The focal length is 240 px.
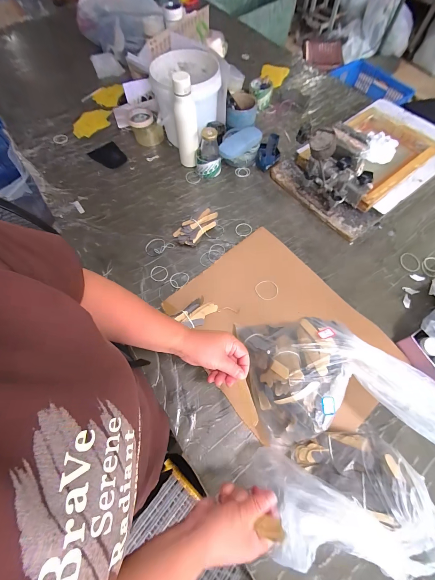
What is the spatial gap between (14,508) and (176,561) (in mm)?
215

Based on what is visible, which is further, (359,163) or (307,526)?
(359,163)

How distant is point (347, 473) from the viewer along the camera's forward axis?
36.3cm

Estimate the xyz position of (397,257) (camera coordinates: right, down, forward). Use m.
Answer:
(0.488, -0.087, 0.650)

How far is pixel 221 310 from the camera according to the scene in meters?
0.591

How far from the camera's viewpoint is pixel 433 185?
2.429ft

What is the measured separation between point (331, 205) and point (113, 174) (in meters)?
0.692

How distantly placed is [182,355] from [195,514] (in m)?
0.202

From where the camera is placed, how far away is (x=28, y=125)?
0.913m

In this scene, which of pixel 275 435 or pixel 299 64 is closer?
pixel 275 435

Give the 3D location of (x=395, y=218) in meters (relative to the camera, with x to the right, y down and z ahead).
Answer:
(0.519, -0.208, 0.699)

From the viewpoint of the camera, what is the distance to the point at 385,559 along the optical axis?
0.304 m

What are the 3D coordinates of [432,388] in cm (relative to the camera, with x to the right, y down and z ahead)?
(32.4, 14.8, 36.2)

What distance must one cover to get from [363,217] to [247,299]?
42.6cm

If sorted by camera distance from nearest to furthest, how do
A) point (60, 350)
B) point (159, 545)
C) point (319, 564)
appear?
point (60, 350) < point (159, 545) < point (319, 564)

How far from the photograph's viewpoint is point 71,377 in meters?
0.216

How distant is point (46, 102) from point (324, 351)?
1.359 m

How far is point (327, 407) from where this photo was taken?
38.6 centimetres

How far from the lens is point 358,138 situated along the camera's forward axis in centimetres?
62.7

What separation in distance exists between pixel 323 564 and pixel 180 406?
35.0cm

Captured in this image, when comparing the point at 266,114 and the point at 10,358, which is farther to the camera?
the point at 266,114

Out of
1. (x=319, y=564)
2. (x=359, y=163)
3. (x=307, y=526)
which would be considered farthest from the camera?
(x=359, y=163)

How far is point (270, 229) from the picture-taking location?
2.311 ft
